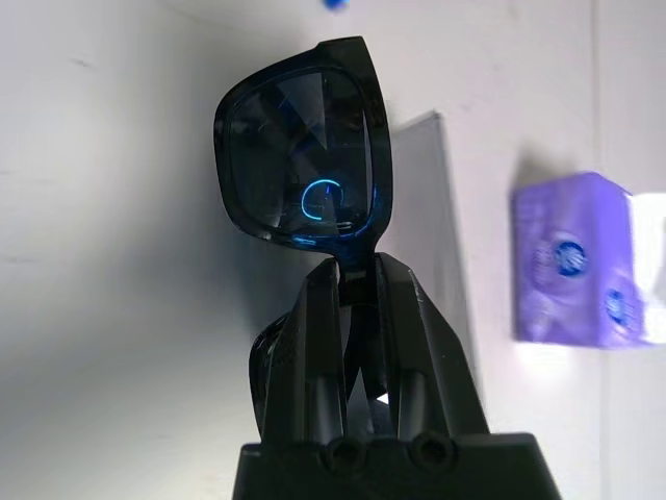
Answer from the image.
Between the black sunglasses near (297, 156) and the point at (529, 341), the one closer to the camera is the black sunglasses near (297, 156).
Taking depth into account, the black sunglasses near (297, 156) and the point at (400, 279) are 1.9 inches apart.
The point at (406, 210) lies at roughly 8.7 inches from the camera.
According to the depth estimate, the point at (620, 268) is 10.8 inches from the camera.
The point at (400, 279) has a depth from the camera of 4.4 inches.
